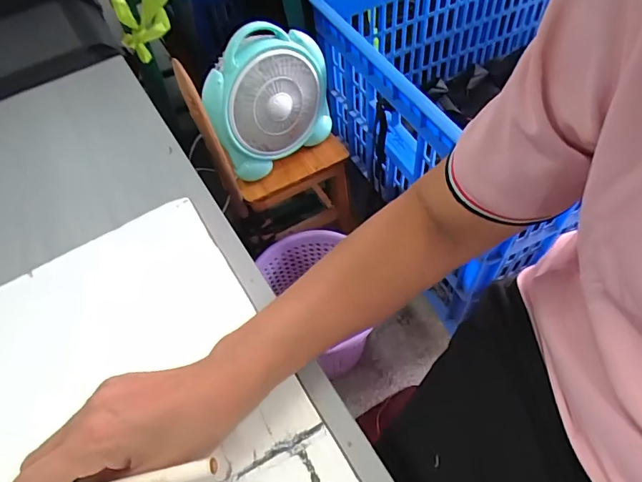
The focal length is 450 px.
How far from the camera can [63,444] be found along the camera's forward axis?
24.8 centimetres

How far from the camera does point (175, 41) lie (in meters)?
1.30

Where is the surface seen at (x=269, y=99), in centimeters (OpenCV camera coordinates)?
(-8.8, -24.4, 77.4)

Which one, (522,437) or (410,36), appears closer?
(522,437)

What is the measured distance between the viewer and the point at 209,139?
71.4 centimetres

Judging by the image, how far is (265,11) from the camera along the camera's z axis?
3.173 feet

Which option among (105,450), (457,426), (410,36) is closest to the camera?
(105,450)

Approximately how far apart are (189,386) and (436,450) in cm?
27.3

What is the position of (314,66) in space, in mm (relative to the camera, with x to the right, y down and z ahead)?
(-11, -315, 813)

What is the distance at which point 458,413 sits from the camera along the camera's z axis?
0.44 meters

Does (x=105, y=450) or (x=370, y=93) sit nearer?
(x=105, y=450)

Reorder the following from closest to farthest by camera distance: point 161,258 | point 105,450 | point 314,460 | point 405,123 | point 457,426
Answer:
point 105,450 < point 314,460 < point 161,258 < point 457,426 < point 405,123

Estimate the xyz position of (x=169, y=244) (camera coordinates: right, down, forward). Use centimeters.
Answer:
(-13.6, 0.4, 40.4)

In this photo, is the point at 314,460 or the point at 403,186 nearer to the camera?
the point at 314,460

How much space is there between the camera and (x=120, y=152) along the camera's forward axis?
487 mm

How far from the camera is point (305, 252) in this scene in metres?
1.01

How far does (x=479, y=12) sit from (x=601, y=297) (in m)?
1.08

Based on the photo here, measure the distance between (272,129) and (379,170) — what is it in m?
0.30

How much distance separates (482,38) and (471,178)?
1.06 metres

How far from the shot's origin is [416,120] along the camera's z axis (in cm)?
75.1

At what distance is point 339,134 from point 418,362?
0.60 meters

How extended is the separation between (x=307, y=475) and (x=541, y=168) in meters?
0.24

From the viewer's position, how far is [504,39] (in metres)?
1.23
